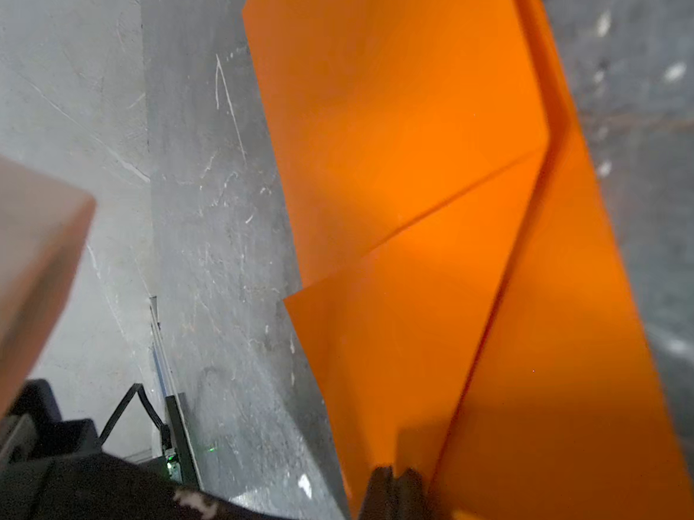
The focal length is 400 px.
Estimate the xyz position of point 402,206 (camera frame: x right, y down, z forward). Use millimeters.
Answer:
(12, -11, 86)

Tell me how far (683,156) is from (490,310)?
0.116ft

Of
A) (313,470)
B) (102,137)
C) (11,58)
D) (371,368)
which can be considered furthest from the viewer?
(102,137)

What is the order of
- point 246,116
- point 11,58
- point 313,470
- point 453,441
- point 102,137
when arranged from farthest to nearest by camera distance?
point 102,137, point 11,58, point 246,116, point 313,470, point 453,441

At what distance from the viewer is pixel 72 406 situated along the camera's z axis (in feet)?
2.224

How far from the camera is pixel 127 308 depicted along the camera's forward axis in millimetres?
668

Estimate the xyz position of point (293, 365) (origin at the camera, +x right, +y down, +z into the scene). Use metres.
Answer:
(-0.020, 0.038, 0.158)

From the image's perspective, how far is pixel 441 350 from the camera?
7.9 cm

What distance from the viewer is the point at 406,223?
85 mm

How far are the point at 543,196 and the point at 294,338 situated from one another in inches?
4.50

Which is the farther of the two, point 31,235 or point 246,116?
point 246,116

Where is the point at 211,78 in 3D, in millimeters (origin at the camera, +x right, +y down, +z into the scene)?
(-72, -92, 228)

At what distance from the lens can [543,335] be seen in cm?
5.9

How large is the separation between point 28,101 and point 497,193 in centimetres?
63.8

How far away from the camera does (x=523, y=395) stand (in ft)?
0.208

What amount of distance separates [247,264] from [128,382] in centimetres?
62.0

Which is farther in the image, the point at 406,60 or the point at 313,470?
the point at 313,470

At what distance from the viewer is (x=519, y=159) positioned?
2.35 inches

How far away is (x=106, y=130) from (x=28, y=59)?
97 millimetres

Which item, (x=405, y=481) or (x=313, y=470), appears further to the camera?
(x=313, y=470)

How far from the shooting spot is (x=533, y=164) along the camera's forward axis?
58 millimetres

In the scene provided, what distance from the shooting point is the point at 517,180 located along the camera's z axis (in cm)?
6.0

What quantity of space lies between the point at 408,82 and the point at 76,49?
1.965 feet
